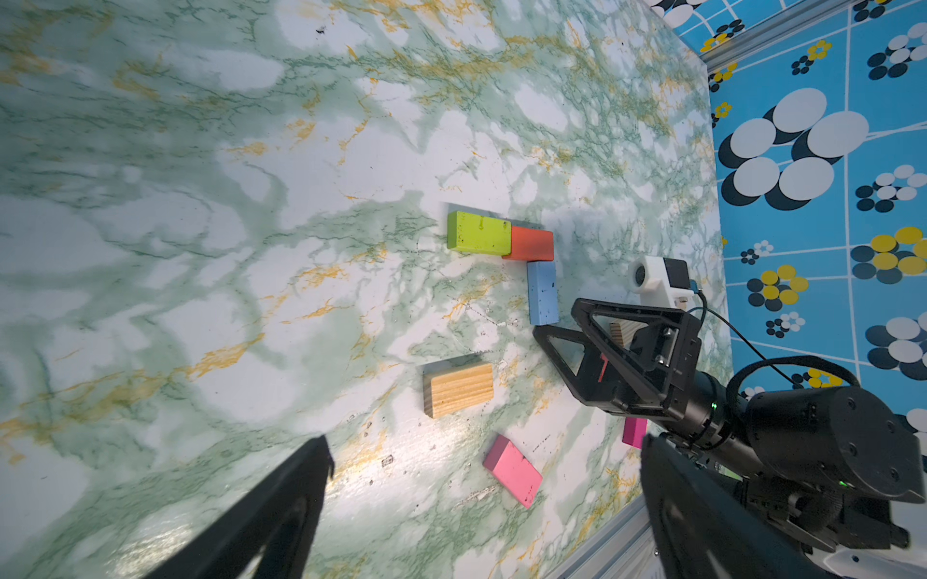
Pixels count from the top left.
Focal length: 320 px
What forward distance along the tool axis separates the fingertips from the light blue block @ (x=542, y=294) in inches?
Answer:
8.7 inches
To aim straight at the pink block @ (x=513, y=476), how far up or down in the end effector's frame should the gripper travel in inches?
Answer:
7.7 inches down
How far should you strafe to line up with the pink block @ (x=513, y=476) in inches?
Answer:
1.2 inches to the right
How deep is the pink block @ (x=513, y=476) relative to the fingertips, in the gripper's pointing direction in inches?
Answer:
4.7 inches
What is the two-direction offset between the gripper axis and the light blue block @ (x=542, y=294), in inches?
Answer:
2.6 inches to the right, 3.1 inches down
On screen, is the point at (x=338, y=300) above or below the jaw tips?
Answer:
above
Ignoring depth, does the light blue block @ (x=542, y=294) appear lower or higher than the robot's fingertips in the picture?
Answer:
higher
